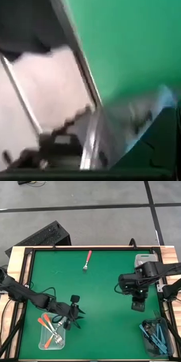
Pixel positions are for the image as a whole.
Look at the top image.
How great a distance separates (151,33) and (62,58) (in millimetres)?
1361

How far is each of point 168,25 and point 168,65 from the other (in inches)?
2.20

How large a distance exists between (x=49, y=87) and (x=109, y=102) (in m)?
1.456

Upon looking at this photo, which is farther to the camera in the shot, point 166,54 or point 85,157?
point 85,157

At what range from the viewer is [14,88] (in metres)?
2.054

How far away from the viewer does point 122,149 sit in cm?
43.0

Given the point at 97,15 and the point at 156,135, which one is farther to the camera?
the point at 97,15

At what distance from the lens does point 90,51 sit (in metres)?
0.419

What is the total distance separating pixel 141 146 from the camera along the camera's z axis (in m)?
0.071

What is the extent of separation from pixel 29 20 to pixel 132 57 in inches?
12.16

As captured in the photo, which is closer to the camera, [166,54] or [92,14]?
[166,54]

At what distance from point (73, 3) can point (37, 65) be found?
1.475m

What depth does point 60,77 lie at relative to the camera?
1760 mm

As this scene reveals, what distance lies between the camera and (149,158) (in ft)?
0.210

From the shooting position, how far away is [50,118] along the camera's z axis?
201.0 cm

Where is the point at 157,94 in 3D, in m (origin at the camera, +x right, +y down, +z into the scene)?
(0.100, 0.006, 0.373)

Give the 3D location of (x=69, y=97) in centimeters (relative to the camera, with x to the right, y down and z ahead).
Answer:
(-13.1, 4.5, 179.8)

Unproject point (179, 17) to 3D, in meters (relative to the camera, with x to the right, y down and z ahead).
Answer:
(0.111, -0.091, 0.303)

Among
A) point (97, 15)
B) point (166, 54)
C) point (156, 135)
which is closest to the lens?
point (156, 135)

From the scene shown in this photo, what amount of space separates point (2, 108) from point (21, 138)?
10.85 inches

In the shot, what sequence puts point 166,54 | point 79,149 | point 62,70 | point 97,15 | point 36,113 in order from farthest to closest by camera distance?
point 36,113, point 62,70, point 79,149, point 97,15, point 166,54

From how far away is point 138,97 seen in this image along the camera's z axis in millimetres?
399

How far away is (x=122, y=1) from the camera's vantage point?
342mm
